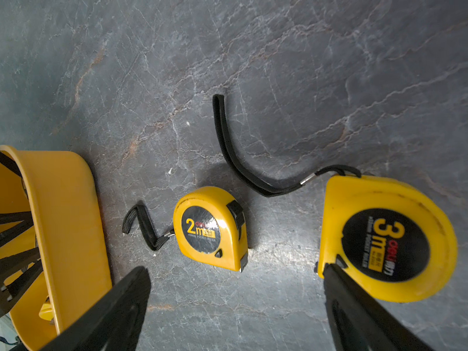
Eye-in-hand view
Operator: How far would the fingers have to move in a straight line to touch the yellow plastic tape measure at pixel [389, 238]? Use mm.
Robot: 78
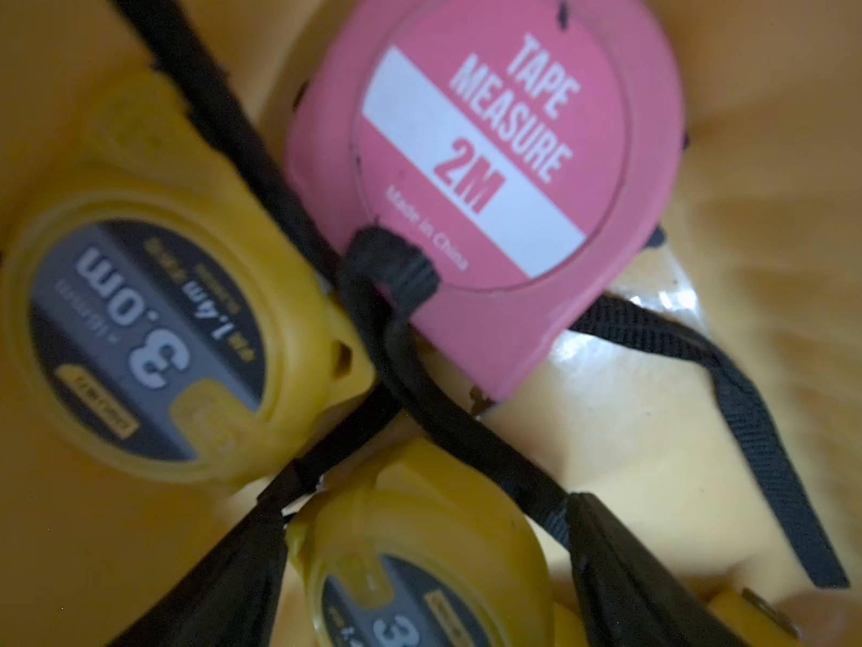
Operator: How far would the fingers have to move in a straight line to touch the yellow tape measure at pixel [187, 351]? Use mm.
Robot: 69
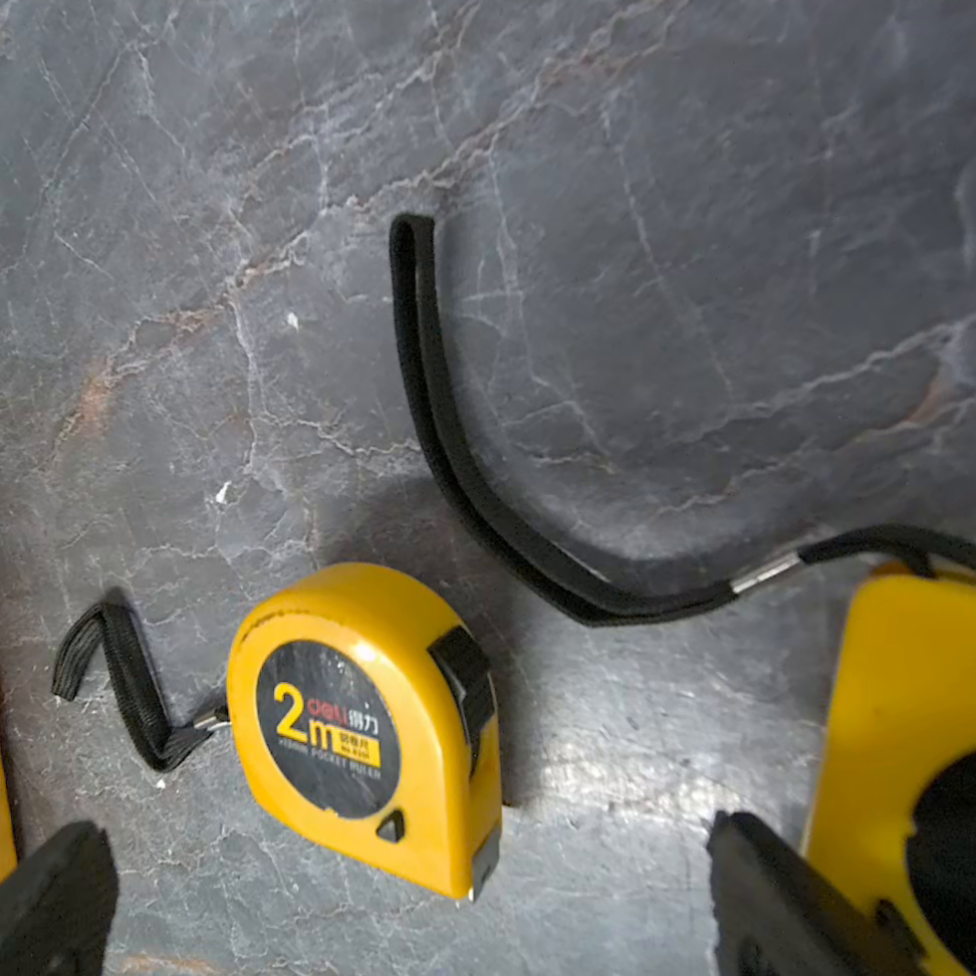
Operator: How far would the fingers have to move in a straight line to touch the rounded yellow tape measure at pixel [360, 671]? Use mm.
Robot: 38
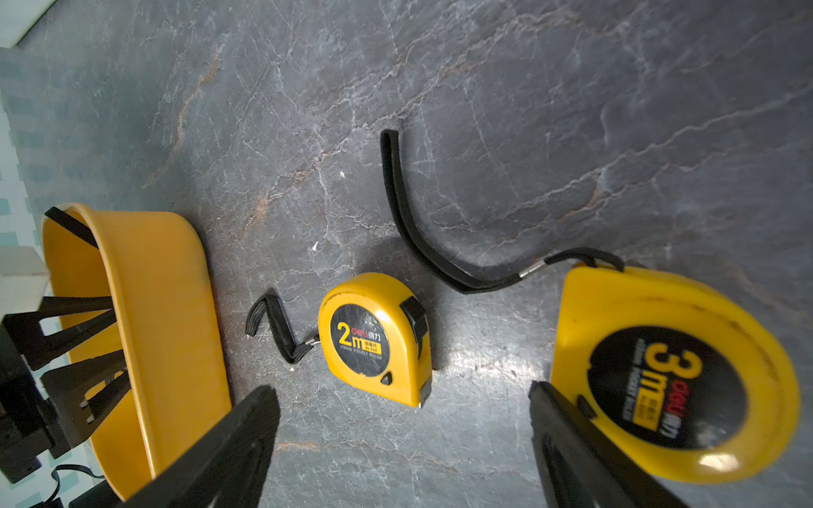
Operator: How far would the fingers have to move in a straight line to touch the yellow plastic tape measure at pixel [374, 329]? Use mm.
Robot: 42
